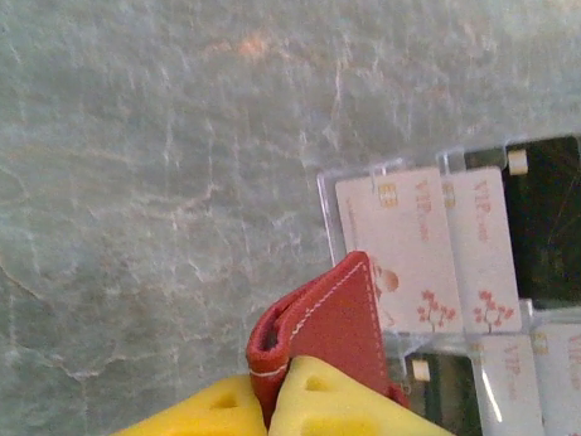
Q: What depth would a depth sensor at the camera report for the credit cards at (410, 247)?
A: 10.2 inches
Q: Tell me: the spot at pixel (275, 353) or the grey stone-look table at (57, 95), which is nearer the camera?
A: the spot at pixel (275, 353)
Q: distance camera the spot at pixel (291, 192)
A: 9.9 inches
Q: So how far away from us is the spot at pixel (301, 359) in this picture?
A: 3.7 inches
